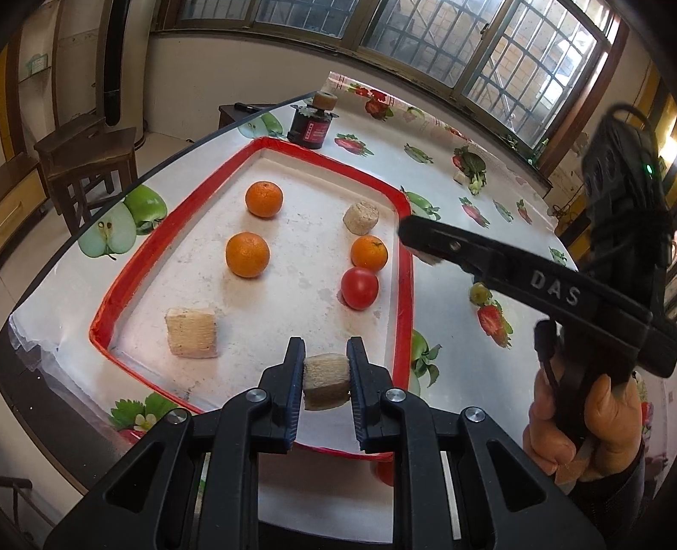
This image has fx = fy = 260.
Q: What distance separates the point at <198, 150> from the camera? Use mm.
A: approx. 244 millimeters
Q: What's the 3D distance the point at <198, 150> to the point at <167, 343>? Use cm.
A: approx. 21.7 centimeters
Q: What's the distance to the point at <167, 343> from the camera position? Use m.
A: approx. 0.144 meters
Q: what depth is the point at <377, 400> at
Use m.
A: approx. 0.076 meters
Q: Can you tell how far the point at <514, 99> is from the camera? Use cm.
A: approx. 105.5 centimeters
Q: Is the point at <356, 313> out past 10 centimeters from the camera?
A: yes
